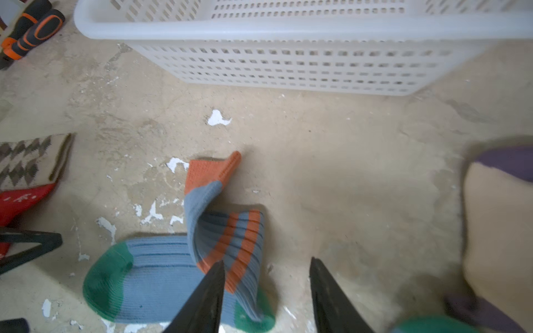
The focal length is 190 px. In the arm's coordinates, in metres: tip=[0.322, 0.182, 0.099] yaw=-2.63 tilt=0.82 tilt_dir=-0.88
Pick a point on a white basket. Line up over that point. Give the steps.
White basket: at (367, 46)
Going straight down, the gripper lands at: (282, 256)
Gap right in the image ≈ 0.068 m
Gap up in the image ≈ 0.130 m
Image right, in the arm's axes = (cos(yaw), sin(yaw)) = (cos(-2.63), sin(-2.63)) = (-0.872, -0.490)
Image up, in the arm's axes = (-sin(yaw), cos(yaw)) = (0.490, -0.872)
Move = gap right · image right + gap up · image up = 0.068 · (-0.872, -0.490) + 0.130 · (0.490, -0.872) = (0.004, -0.147) m
New position = tip + move = (0.322, 0.182) + (0.004, -0.147) = (0.326, 0.035) m
Distance to move = √(0.004² + (-0.147)²) = 0.147 m
Lined up already (within 0.02 m)? 0.147 ≥ 0.02, so no
